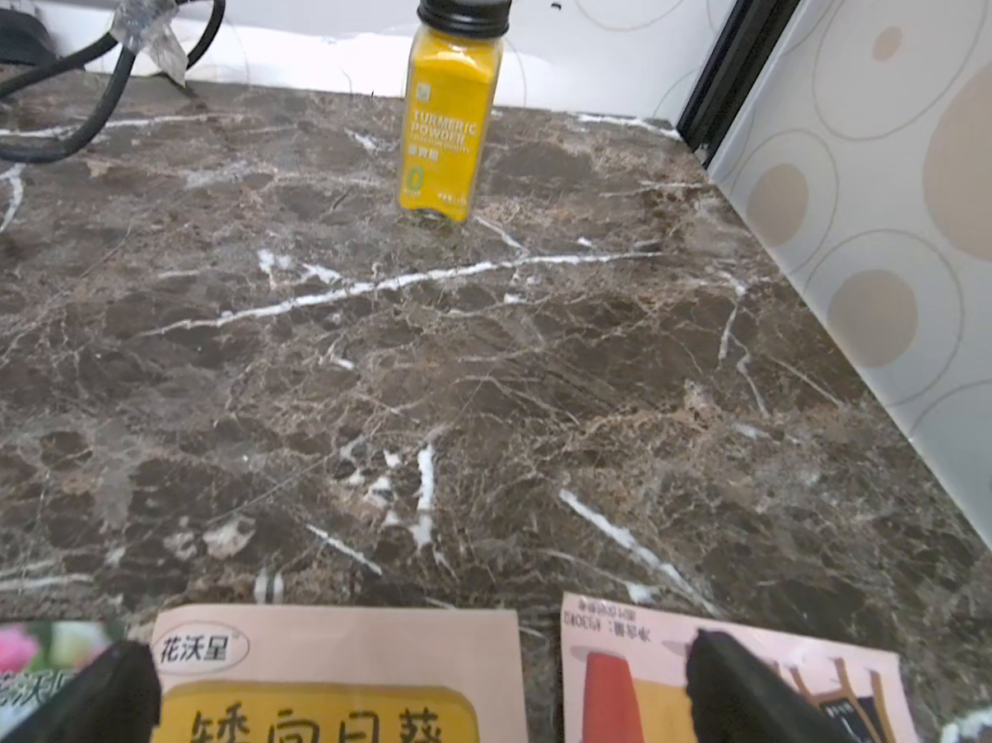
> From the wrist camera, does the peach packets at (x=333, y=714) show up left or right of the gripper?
left
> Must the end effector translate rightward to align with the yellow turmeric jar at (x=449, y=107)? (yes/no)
yes
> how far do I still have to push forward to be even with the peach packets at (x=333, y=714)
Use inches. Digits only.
1.3
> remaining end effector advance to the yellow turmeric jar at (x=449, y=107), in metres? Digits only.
0.224
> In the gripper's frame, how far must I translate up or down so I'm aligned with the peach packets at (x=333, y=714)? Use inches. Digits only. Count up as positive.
-2.6
